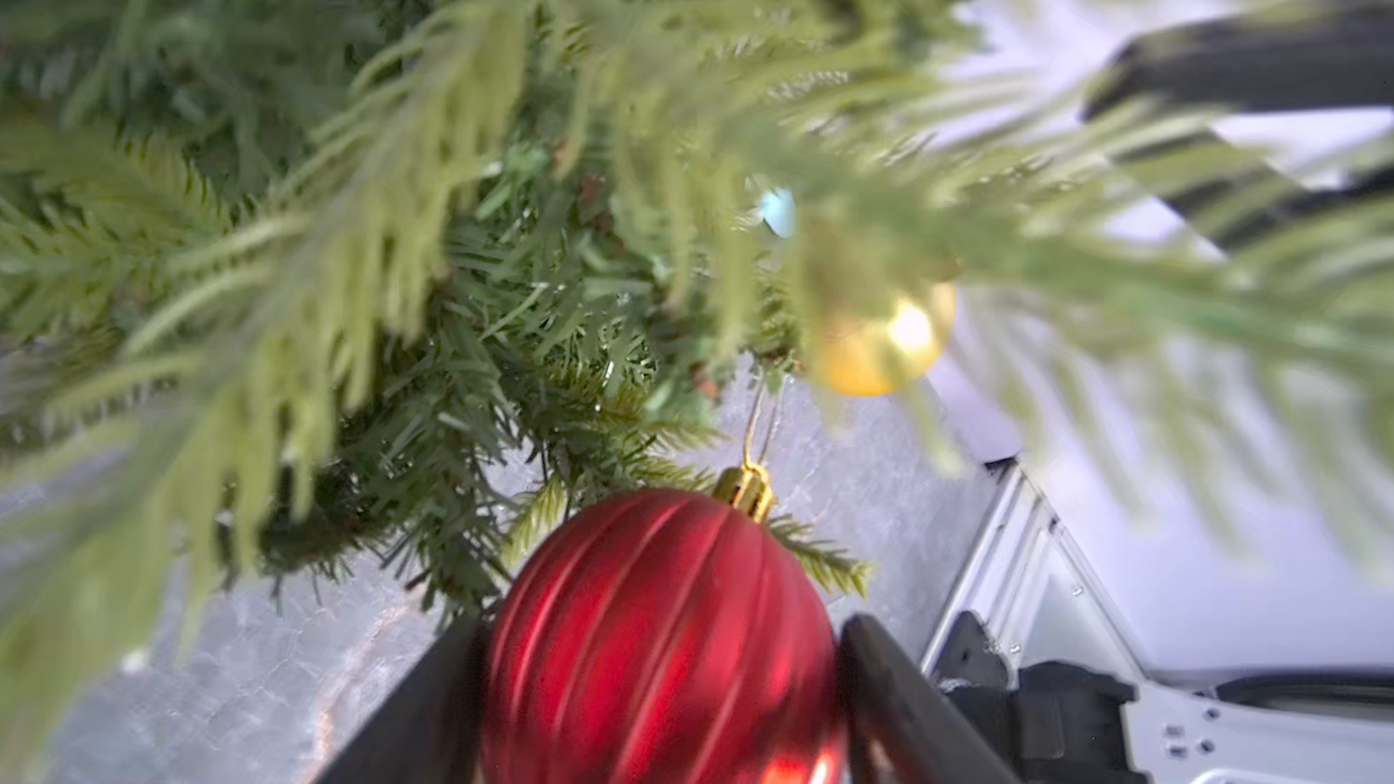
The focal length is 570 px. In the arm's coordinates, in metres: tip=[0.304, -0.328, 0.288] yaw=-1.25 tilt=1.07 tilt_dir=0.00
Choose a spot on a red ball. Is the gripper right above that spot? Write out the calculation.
Red ball: at (655, 663)
Where the gripper would land: (650, 652)
Offset right in the picture ~ -0.012 m
Offset up in the picture ~ -0.001 m
Picture right, in the arm's axes = (cos(yaw), sin(yaw)) = (cos(-1.25), sin(-1.25)) = (0.315, -0.949)
Picture up, in the arm's axes = (-sin(yaw), cos(yaw)) = (0.949, 0.315)
Move = offset right * picture right + offset up * picture up = -0.012 * (0.315, -0.949) + (-0.001) * (0.949, 0.315) = (-0.005, 0.011) m
New position = tip + move = (0.304, -0.328) + (-0.005, 0.011) = (0.299, -0.317) m
Length of the move = sqrt((-0.005)**2 + 0.011**2) = 0.012 m
Lined up (within 0.02 m)? 0.012 < 0.02, so yes
